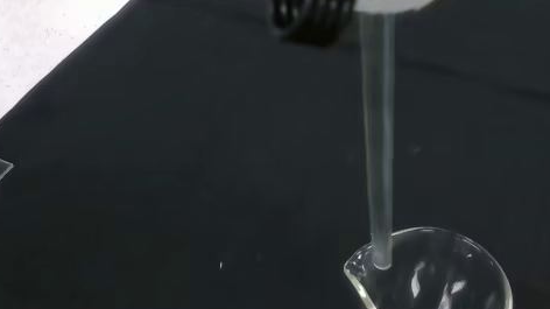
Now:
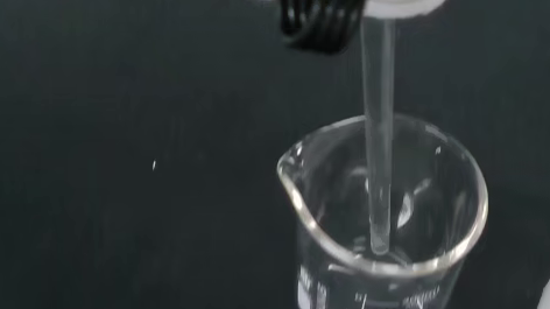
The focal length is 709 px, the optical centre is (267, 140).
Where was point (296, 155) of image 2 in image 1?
[357, 260]
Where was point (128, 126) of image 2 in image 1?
[196, 232]
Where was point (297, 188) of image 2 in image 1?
[361, 283]
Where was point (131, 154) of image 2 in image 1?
[200, 256]
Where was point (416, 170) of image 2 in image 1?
[452, 274]
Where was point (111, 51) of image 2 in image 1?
[177, 167]
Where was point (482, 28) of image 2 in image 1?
[488, 148]
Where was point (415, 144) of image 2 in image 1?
[450, 251]
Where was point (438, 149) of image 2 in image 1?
[469, 256]
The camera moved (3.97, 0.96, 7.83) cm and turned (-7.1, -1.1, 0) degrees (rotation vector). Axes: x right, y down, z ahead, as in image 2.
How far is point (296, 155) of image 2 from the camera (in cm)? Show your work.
Same point in image 1: (357, 260)
Lens distortion: small
Corrected for the turn = (357, 260) rotated by (7.1, 1.1, 0) degrees = (370, 171)
Parallax in x = 370 − 296 = 74 px
Pixels from centre = 370 − 267 = 103 px
Depth = (focal length × move right − pixels from centre × move ahead) / parallax = (709 × 3.97 − 103 × 7.83) / 74 = (2814.73 − 806.49) / 74 = 2008.24 / 74 = 27.1 cm
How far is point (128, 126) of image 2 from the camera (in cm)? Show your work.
Same point in image 1: (196, 232)
Lens distortion: small
Corrected for the turn = (196, 232) rotated by (7.1, 1.1, 0) degrees = (210, 144)
Parallax in x = 210 − 128 = 82 px
Pixels from centre = 210 − 267 = -57 px
Depth = (focal length × move right − pixels from centre × move ahead) / parallax = (709 × 3.97 − (-57) × 7.83) / 82 = (2814.73 − (-446.31)) / 82 = 3261.04 / 82 = 39.8 cm
